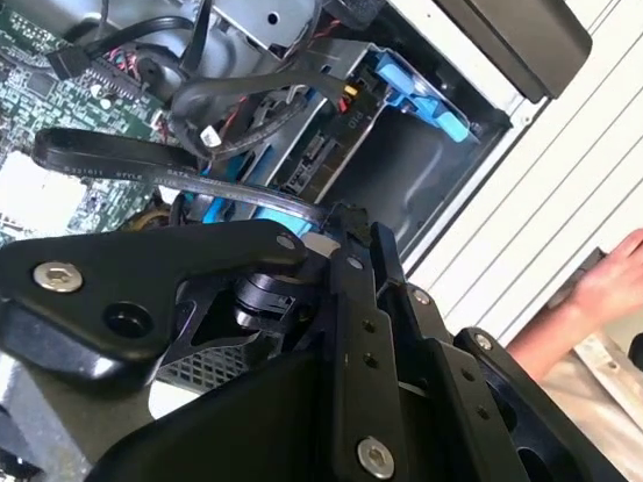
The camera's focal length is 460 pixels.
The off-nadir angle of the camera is 29°.
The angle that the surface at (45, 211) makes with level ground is 3°.
